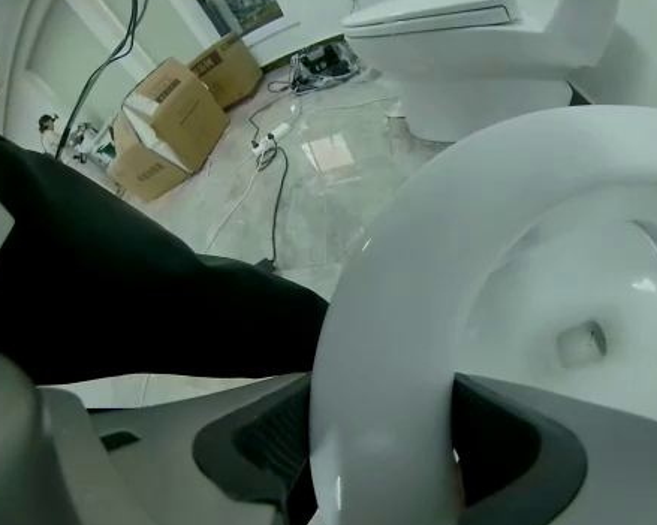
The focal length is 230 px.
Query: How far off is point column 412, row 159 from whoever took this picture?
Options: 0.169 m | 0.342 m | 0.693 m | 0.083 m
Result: 0.693 m
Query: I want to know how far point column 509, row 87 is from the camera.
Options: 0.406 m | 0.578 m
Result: 0.406 m
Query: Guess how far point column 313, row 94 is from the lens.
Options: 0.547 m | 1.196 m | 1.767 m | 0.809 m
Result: 1.196 m
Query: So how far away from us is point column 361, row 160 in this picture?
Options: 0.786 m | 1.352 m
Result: 0.786 m
